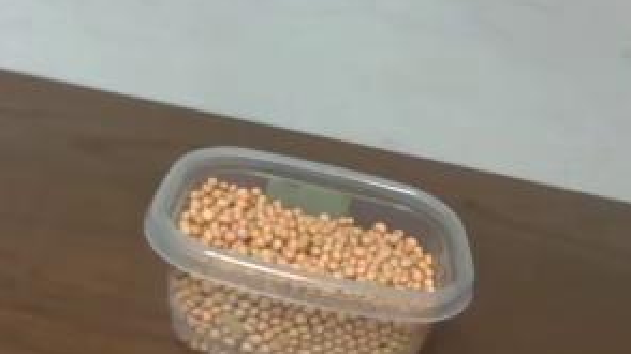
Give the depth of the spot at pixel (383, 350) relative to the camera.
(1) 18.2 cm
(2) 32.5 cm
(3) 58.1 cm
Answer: 2
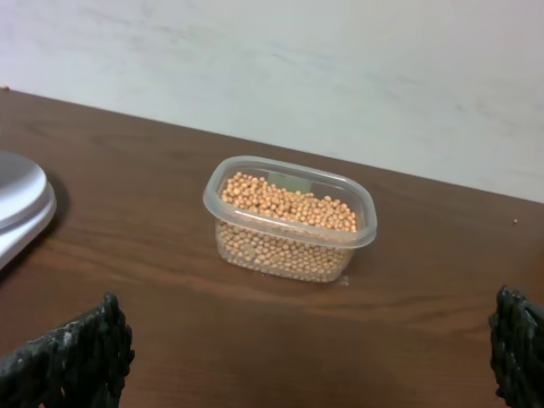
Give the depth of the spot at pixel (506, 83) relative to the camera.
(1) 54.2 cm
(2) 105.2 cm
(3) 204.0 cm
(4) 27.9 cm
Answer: 1
